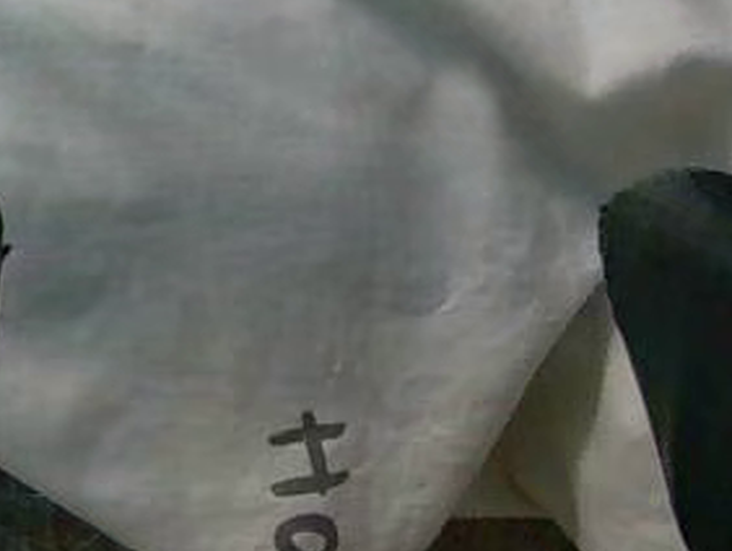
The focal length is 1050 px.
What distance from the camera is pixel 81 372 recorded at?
0.216 metres

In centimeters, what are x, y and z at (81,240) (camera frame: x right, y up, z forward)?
(-5.6, 0.7, 20.6)

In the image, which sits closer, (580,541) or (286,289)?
(286,289)

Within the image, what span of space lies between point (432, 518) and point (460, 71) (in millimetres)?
98

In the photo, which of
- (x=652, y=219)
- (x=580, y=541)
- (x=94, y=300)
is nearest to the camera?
(x=652, y=219)

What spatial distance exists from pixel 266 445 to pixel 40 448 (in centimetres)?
4.7

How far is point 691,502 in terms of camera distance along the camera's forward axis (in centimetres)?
9.3

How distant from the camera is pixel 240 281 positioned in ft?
0.709

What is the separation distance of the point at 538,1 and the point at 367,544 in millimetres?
121

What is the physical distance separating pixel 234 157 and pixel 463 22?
2.08 inches

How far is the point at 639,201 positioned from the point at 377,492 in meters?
0.146

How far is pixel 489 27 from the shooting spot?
20.9 cm

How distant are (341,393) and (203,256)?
0.043m

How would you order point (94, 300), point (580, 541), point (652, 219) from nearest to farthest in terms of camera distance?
point (652, 219) < point (94, 300) < point (580, 541)

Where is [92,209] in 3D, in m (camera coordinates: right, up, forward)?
(-0.054, 0.013, 0.205)

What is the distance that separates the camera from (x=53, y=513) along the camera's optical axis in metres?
0.265

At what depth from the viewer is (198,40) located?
0.663 feet

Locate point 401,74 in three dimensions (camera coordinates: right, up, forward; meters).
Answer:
(0.007, 0.040, 0.210)

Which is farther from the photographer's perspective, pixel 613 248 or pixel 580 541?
pixel 580 541

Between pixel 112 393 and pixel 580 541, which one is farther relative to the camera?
pixel 580 541

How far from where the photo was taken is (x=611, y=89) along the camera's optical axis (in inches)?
8.23

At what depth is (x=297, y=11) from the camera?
0.205 metres

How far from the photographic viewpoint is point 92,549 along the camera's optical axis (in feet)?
0.907
